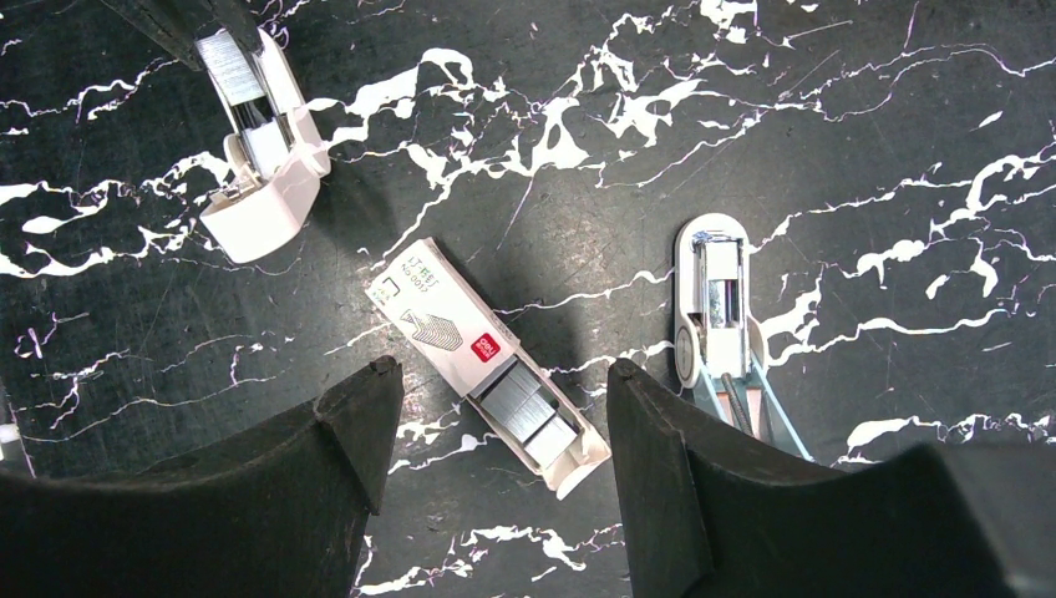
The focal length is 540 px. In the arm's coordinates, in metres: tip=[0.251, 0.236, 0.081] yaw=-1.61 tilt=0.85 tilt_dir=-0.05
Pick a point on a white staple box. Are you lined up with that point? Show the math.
White staple box: pixel (480, 361)
Where the gripper would land if it went straight down: (505, 350)
Offset right in the image ≈ -0.009 m
Offset up in the image ≈ -0.004 m
Image right, in the arm's axes = (cos(yaw), sin(yaw)) = (cos(-1.61), sin(-1.61)) = (-0.039, -0.999)
Image up, in the arm's axes = (-sin(yaw), cos(yaw)) = (0.999, -0.039)
Move = offset right × image right + offset up × image up = -0.009 × (-0.039, -0.999) + (-0.004) × (0.999, -0.039) = (-0.004, 0.009) m
Target = tip + move = (0.251, 0.236) + (-0.004, 0.009) = (0.247, 0.245) m
Length of the move = √((-0.004)² + 0.009²) = 0.010 m
Lined up (within 0.02 m)? 0.010 < 0.02, so yes
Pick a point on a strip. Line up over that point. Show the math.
Strip: pixel (233, 65)
Where the gripper would land if it went straight down: (505, 350)
Offset right in the image ≈ -0.089 m
Offset up in the image ≈ 0.097 m
Image right, in the arm's axes = (cos(yaw), sin(yaw)) = (cos(-1.61), sin(-1.61)) = (-0.039, -0.999)
Image up, in the arm's axes = (-sin(yaw), cos(yaw)) = (0.999, -0.039)
Move = offset right × image right + offset up × image up = -0.089 × (-0.039, -0.999) + 0.097 × (0.999, -0.039) = (0.100, 0.085) m
Target = tip + move = (0.251, 0.236) + (0.100, 0.085) = (0.351, 0.321) m
Length of the move = √(0.100² + 0.085²) = 0.131 m
Lined up before moving (within 0.02 m)? 0.131 ≥ 0.02, so no
